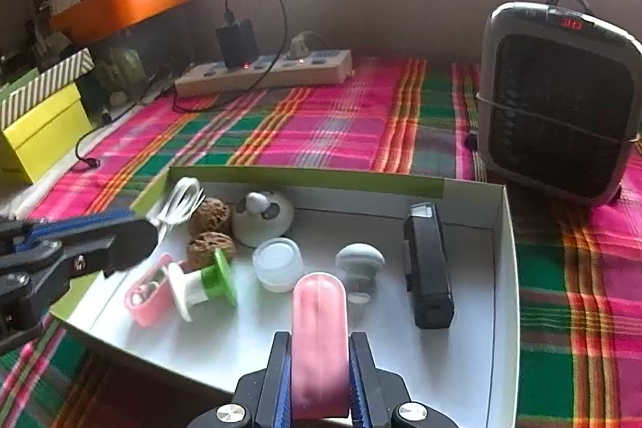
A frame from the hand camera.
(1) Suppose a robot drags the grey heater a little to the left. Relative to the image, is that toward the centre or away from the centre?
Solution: toward the centre
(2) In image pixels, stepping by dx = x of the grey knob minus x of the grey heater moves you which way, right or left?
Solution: left
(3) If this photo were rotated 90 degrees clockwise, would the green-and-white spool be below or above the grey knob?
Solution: above
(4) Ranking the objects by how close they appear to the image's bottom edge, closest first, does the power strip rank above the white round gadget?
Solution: no
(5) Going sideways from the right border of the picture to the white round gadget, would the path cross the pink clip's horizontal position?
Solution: no
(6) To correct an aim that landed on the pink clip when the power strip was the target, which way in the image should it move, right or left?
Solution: right
